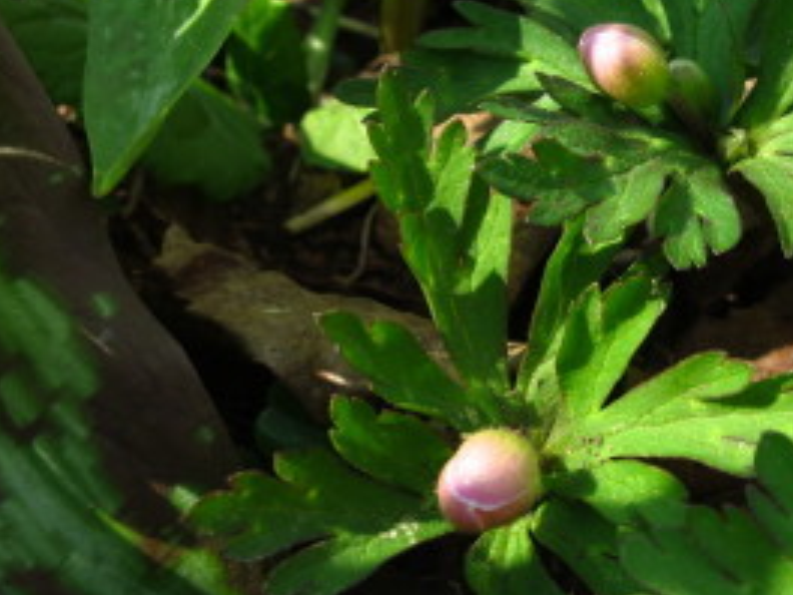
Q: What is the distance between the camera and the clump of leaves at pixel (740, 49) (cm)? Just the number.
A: 25.3
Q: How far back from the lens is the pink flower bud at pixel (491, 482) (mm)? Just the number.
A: 227
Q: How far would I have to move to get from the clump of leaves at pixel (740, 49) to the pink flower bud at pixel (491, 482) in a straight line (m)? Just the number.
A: 0.057
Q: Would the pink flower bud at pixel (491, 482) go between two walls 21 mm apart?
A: Yep.
